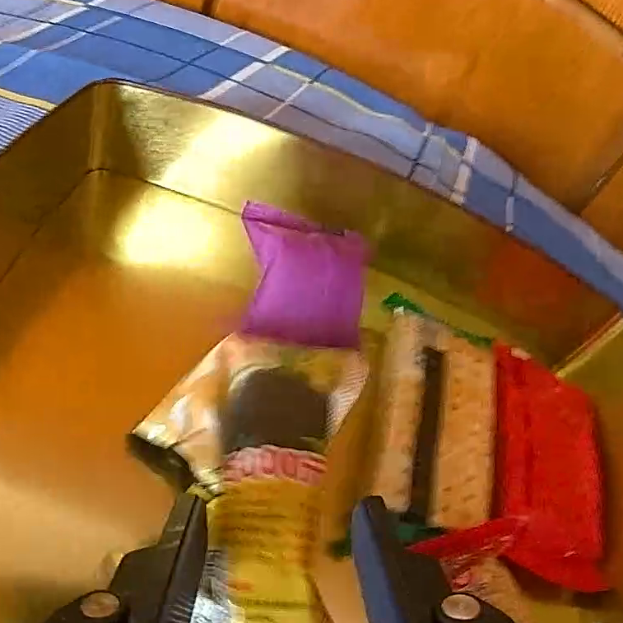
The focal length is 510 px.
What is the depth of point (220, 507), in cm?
13.0
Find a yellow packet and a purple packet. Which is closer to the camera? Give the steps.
Yellow packet: at (269, 543), depth ≈ 12.3 cm
Purple packet: at (306, 288), depth ≈ 17.5 cm
Compare the depths: 12.3 < 17.5
Closer to the camera: yellow packet
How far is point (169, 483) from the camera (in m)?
0.160
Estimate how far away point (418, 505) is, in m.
0.157
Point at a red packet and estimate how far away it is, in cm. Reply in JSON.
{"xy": [553, 469], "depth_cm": 18.7}
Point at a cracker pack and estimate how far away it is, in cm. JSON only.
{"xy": [438, 411], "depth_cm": 18.0}
